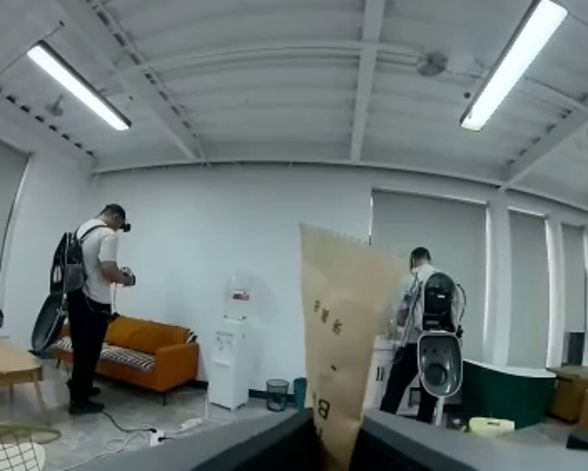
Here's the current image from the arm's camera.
**Question:** Looking at this photo, what's the depth of the spot at (x=471, y=241), in feet? Return JSON.
**Answer:** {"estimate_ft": 9.1}

**Question:** how about the spot at (x=438, y=243), is it farther than 16 ft from the camera
Return JSON.
**Answer:** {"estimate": false}

**Question:** From where this photo was taken, how far away is the spot at (x=380, y=134), in feet? Return JSON.
**Answer:** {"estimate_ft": 8.9}

**Question:** What's the camera's distance to the spot at (x=339, y=191), in feet? Return JSON.
**Answer:** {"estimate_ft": 10.1}

**Question:** Give me the range from the camera to the spot at (x=555, y=186). Answer in feet. Return JSON.
**Answer:** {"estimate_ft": 8.2}

